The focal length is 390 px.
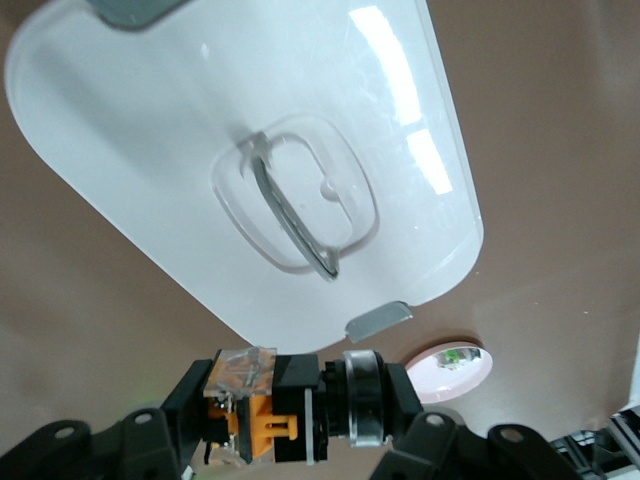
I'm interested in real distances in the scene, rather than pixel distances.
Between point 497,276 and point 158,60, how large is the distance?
21.77 inches

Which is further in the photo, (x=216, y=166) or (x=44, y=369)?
(x=44, y=369)

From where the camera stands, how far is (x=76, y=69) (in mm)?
195

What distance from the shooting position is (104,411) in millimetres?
643

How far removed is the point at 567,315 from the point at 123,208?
2.449 ft

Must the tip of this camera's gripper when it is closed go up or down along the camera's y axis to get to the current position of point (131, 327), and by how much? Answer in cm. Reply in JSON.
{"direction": "down", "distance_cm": 5.3}

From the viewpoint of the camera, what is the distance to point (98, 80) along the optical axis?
7.88 inches

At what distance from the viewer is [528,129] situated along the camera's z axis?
1.455 feet

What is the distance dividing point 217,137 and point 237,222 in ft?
0.213

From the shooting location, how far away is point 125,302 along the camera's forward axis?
0.502m

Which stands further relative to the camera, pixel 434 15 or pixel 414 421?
pixel 434 15

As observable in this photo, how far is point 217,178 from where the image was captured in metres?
0.251

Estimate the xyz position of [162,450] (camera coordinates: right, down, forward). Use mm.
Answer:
(-38, 49, 91)

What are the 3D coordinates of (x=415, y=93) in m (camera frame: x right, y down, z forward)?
(0.057, -0.094, 0.240)

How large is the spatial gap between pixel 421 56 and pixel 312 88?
67 mm

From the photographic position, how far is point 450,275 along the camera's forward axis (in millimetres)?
347

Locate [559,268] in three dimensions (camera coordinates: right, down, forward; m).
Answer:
(0.376, 0.038, 0.611)

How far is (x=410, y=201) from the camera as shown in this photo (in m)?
0.291

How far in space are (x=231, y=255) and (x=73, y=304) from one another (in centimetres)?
32.5

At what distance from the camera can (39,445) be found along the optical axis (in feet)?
0.319

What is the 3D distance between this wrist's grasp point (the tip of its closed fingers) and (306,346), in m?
0.214

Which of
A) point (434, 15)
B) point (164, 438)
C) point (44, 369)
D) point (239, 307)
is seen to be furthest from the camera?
point (44, 369)

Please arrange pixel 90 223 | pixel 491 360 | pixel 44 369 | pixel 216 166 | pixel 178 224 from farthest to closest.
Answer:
pixel 491 360 > pixel 44 369 > pixel 90 223 > pixel 178 224 > pixel 216 166

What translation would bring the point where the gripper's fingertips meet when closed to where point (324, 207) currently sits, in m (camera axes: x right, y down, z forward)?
(0.011, -0.089, 0.117)

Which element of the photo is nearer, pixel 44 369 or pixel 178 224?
pixel 178 224

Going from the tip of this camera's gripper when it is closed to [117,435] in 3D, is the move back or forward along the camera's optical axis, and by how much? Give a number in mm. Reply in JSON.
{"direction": "back", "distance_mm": 56}
